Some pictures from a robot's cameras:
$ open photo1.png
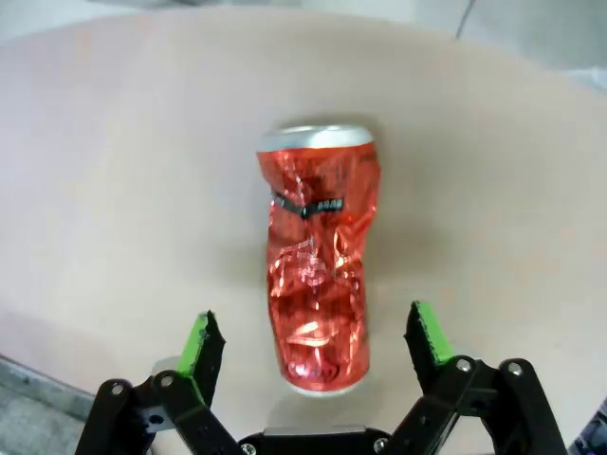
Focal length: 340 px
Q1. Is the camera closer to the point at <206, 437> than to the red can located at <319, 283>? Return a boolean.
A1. True

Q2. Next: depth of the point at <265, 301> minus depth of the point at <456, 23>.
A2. Approx. 5.9 cm.

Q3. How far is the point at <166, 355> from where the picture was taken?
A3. Approx. 22.3 cm.

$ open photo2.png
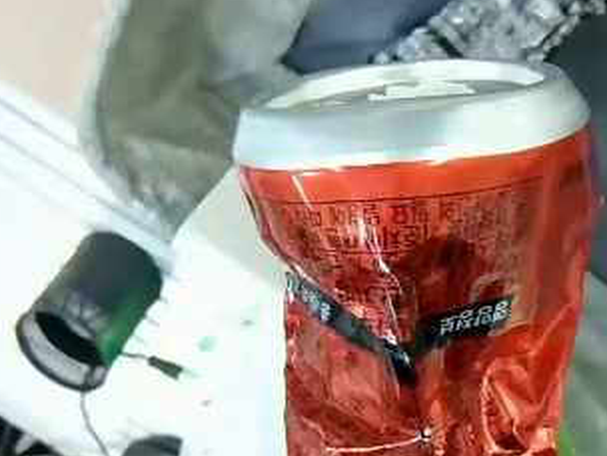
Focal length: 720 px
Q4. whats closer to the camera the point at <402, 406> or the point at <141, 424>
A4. The point at <402, 406>.

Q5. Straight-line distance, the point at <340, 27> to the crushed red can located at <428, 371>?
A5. Approx. 19.6 cm.

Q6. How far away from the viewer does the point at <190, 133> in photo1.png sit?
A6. Approx. 17.1 cm.

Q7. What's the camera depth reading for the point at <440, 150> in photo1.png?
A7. Approx. 16.4 cm.

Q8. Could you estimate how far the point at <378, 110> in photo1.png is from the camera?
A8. Approx. 16.0 cm.

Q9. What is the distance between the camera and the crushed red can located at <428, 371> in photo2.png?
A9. Approx. 9.7 cm.

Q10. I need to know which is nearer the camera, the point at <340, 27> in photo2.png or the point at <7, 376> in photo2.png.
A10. The point at <340, 27> in photo2.png.

